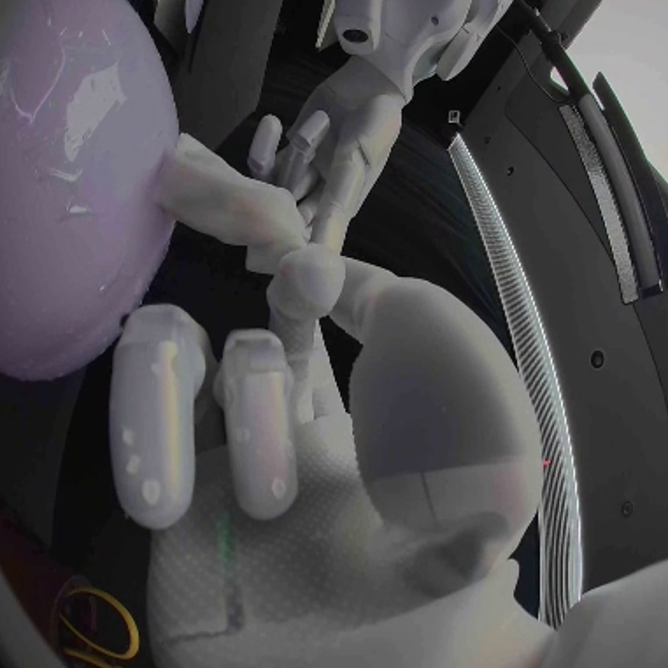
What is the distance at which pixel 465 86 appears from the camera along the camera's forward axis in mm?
1961

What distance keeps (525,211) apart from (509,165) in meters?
0.50

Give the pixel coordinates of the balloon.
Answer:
(49, 170)

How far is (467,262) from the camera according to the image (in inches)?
56.64

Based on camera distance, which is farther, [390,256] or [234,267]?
[390,256]

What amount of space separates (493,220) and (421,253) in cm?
114.4

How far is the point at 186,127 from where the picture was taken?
0.841ft

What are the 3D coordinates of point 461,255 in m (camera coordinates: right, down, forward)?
(0.881, -0.427, 1.432)

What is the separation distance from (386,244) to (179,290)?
0.90m

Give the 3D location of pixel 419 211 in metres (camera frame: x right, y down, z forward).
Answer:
(0.553, -0.633, 1.370)

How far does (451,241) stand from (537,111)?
158.5cm

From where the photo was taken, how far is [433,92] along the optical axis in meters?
2.07

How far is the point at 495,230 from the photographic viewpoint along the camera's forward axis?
1.66 metres

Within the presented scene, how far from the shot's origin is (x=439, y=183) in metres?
1.73

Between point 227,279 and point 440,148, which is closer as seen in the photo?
point 227,279

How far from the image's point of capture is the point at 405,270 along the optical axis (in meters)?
1.06

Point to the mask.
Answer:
[227, 204]

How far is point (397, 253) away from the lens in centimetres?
110.4

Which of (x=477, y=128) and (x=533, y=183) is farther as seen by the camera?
(x=477, y=128)
